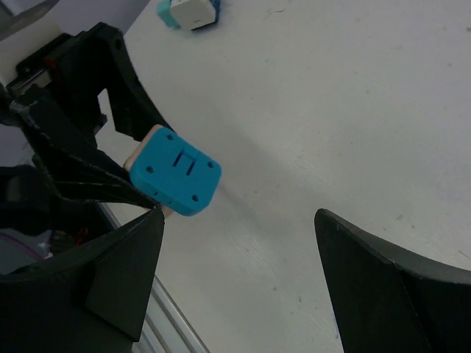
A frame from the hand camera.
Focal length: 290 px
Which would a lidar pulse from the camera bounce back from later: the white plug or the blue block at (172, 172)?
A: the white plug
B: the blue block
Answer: A
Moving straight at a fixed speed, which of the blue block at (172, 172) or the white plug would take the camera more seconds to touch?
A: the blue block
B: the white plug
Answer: B
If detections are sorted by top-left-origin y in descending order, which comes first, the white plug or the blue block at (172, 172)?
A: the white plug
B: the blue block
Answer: B
